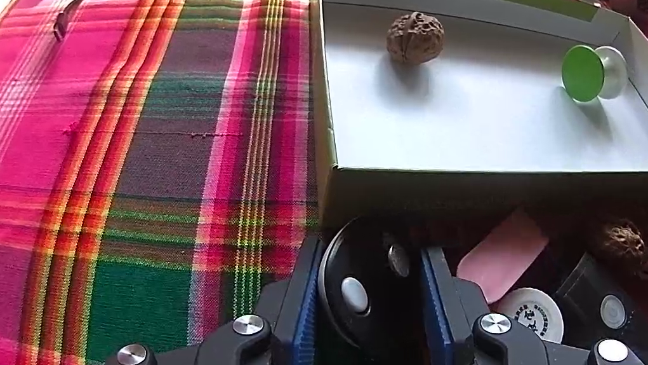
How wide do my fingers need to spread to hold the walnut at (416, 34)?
28 millimeters
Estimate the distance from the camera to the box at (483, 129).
181 millimeters
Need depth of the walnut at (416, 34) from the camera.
180 millimeters
